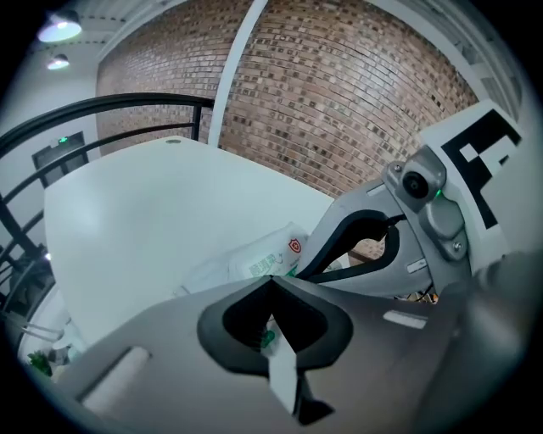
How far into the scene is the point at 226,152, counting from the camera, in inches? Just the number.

19.4

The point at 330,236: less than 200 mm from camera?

yes

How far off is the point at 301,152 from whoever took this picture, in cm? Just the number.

100.3

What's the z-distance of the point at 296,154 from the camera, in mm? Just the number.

1027

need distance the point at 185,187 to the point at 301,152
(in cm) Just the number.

98.2

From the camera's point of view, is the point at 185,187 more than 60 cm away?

no

